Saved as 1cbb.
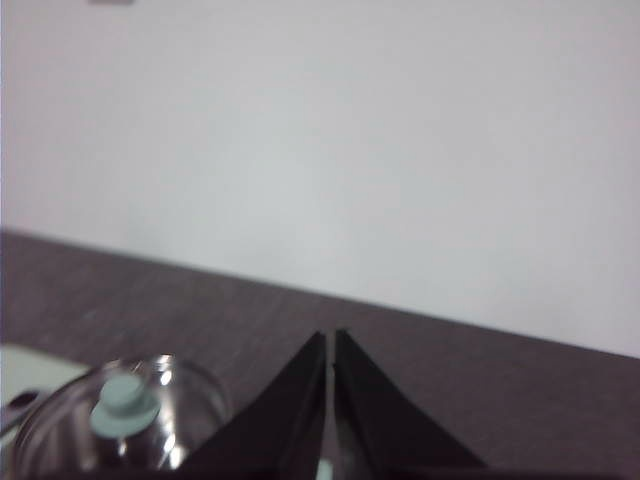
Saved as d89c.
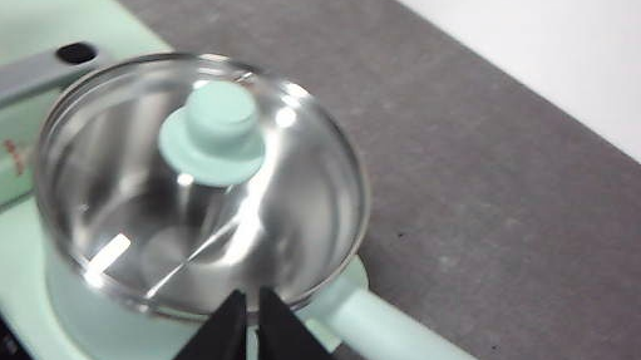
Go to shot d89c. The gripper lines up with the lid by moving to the left.
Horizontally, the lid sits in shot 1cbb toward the left.
